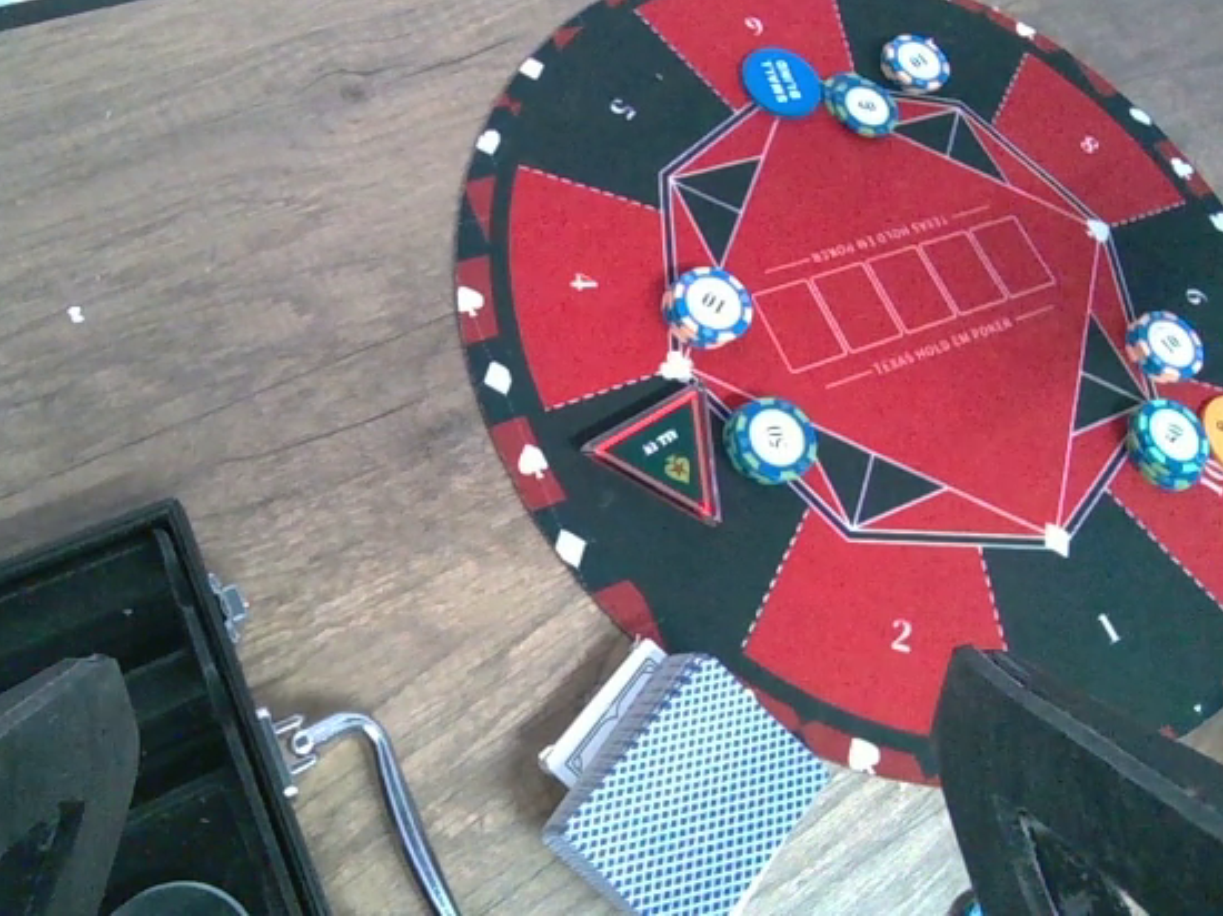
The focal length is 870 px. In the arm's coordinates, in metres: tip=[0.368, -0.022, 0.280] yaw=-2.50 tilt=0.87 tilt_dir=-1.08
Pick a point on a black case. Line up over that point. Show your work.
Black case: pixel (123, 592)
Going straight down, the gripper lands at: (416, 757)
Gap right in the picture: about -0.113 m
Gap up in the picture: about 0.057 m
Picture right, in the arm's axes = (cos(yaw), sin(yaw)) = (cos(-2.50), sin(-2.50)) = (-0.801, -0.598)
Picture up, in the arm's axes = (-sin(yaw), cos(yaw)) = (0.598, -0.801)
Move = gap right * picture right + gap up * picture up = -0.113 * (-0.801, -0.598) + 0.057 * (0.598, -0.801) = (0.125, 0.022) m
New position = tip + move = (0.368, -0.022) + (0.125, 0.022) = (0.493, 0.000) m
Distance to move = sqrt(0.125^2 + 0.022^2) = 0.127 m
Already lined up (within 0.02 m)? 0.127 >= 0.02, so no
